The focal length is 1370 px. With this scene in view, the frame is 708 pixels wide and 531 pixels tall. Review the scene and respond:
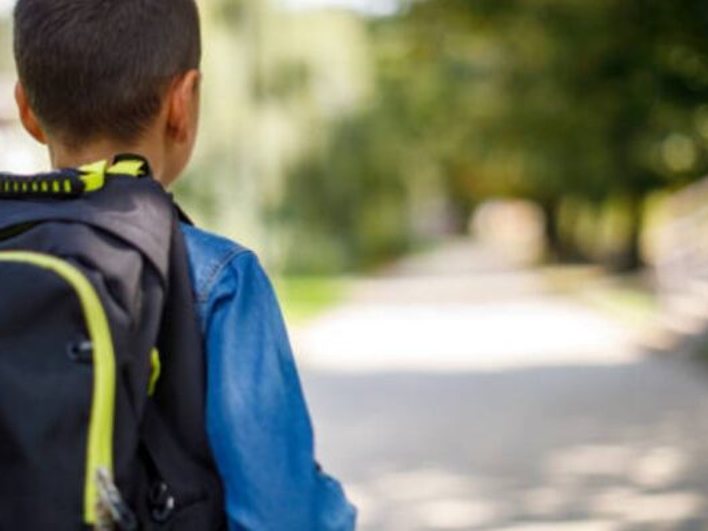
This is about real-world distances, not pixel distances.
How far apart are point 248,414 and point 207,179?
64.9ft

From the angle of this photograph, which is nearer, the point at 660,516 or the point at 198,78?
the point at 198,78

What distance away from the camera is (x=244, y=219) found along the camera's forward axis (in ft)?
70.7

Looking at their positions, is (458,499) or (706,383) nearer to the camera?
(458,499)

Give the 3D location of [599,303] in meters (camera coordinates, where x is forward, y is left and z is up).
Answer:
(20.80, -3.71, -0.58)

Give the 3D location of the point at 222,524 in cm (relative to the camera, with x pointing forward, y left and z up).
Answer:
(163, 16, -31)

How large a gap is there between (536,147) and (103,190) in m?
22.5

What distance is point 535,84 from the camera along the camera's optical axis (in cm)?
2184

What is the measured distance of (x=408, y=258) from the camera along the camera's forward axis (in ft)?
154

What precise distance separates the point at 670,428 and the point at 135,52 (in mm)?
7225

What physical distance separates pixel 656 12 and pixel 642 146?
39.2ft

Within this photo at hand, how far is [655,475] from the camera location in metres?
6.76

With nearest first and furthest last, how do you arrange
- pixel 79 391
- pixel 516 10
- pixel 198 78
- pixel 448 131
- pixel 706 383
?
pixel 79 391, pixel 198 78, pixel 706 383, pixel 516 10, pixel 448 131

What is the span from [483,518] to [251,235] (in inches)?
634

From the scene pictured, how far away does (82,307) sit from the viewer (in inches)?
58.4

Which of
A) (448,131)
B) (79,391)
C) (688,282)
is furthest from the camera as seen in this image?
(448,131)

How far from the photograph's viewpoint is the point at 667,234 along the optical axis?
17.1 m

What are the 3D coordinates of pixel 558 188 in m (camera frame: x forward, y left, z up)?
(26.02, -3.86, 1.45)

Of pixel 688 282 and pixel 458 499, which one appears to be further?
pixel 688 282

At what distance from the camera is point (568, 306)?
21.2 m

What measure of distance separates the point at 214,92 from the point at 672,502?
1606cm

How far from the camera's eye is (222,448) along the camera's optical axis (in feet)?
5.22

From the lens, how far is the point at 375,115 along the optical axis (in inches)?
1027
